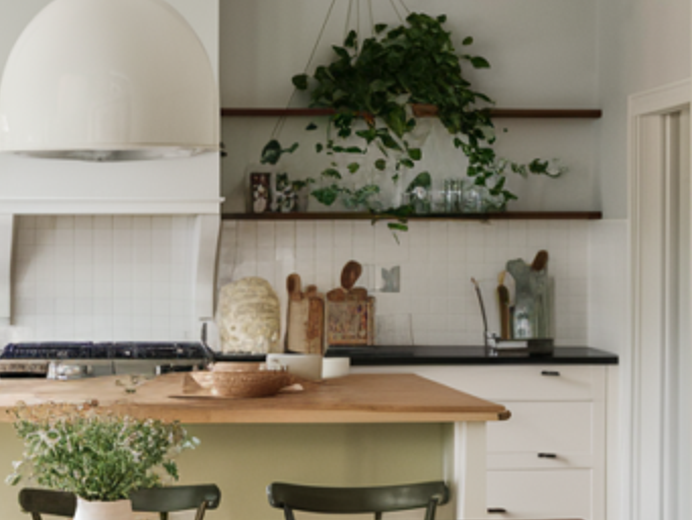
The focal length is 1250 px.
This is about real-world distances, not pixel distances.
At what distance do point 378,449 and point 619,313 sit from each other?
6.99 feet

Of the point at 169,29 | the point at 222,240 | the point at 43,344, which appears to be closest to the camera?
the point at 169,29

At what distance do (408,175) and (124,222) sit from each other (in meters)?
1.37

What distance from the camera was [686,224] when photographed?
5.95 meters

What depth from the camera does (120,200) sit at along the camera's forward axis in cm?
552

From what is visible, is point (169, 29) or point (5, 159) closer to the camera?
point (169, 29)

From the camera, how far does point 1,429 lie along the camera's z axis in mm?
3954

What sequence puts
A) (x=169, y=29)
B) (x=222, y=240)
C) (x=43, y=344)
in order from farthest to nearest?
(x=222, y=240) → (x=43, y=344) → (x=169, y=29)

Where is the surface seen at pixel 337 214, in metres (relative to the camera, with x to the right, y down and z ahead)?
(-0.05, -0.21, 5.94)

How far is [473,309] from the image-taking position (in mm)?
6287

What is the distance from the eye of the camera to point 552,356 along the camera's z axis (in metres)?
5.83

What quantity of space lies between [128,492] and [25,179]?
3.27 metres

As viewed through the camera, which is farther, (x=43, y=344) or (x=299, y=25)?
(x=299, y=25)

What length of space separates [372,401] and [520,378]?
1.94 metres

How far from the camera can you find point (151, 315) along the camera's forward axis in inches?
234

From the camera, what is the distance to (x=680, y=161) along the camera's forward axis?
586 centimetres

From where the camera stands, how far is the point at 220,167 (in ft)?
19.1

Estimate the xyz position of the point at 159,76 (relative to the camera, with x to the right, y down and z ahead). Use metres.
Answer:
(-0.40, -0.40, 2.69)

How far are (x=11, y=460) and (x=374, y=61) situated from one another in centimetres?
278

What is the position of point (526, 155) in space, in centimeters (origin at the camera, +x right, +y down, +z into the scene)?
(84, -50, 631)

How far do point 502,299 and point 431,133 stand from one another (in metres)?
0.87

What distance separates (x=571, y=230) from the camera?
6.35 meters
